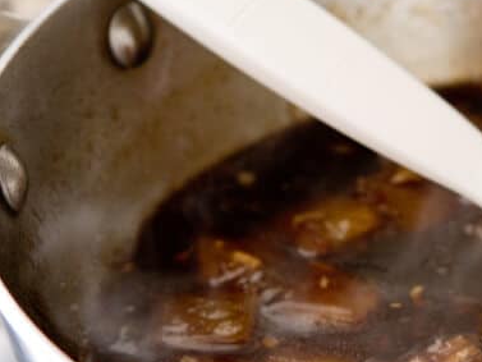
### What is the longest dimension of the pineapple chunk @ (322, 303) in metres?
around 0.03 m

### the depth at the pineapple chunk @ (322, 303) in metres?
around 0.40 m

